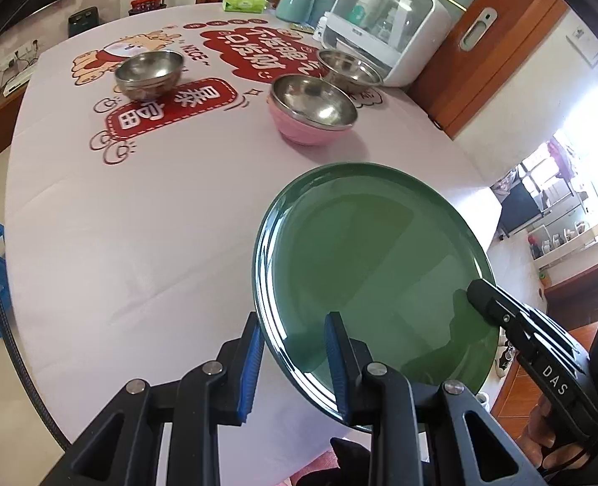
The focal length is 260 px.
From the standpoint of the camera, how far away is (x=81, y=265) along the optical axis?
0.190 m

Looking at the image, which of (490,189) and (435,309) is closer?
(435,309)

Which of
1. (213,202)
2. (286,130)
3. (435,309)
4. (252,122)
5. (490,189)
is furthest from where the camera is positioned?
(490,189)

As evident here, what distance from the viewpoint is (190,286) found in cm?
22.2

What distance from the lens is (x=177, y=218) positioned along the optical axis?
0.245 metres

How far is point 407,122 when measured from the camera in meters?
0.487

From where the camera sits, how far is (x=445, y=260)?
6.67 inches

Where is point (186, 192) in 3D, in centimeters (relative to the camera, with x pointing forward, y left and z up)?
(26.0, 12.3, 5.7)

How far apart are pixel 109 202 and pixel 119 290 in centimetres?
10.3

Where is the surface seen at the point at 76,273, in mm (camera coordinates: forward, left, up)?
(185, 223, -27)

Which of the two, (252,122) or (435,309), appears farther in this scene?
(252,122)

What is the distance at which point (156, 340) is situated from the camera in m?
0.191

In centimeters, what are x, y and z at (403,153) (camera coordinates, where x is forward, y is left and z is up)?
(42.1, -18.9, 16.4)

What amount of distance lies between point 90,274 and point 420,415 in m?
0.277

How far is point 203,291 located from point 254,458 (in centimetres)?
16.7

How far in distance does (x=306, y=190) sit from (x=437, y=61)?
2.139ft

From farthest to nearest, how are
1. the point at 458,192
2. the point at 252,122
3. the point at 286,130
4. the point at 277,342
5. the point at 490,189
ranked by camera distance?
1. the point at 490,189
2. the point at 458,192
3. the point at 252,122
4. the point at 286,130
5. the point at 277,342

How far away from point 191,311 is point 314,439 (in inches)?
6.67

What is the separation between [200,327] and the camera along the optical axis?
209mm

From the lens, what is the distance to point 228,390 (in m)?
0.068

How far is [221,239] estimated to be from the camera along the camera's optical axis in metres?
0.251

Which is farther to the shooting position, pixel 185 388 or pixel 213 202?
pixel 213 202

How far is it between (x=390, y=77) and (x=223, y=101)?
393mm
